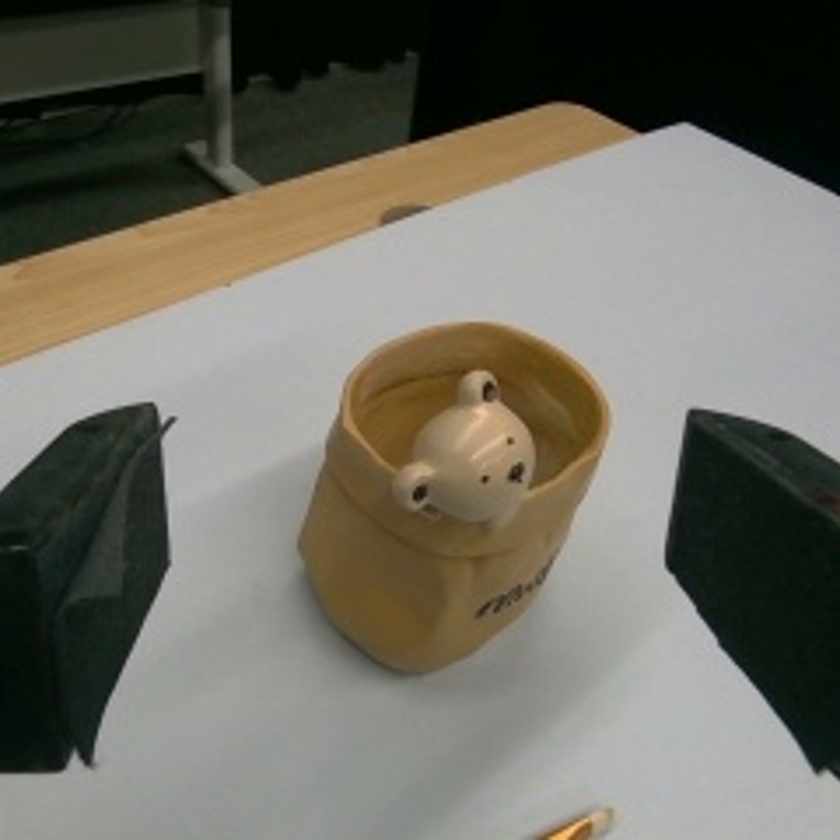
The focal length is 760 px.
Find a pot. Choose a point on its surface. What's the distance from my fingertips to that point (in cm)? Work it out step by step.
Where the fingertips would meet: pixel (408, 471), depth ≈ 11.4 cm
Pot: pixel (449, 491), depth ≈ 16.8 cm
Ahead = object depth − fingertip depth = 16.8 − 11.4 = 5.4 cm
Right of the fingertips ≈ 1.4 cm
Down from the fingertips ≈ 0.8 cm
Distance = √(ahead² + right² + down²) = √(5.4² + 1.4² + 0.8²) = 5.6 cm
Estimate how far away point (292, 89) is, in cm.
220.0
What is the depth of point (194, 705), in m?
0.222
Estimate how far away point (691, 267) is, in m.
0.416
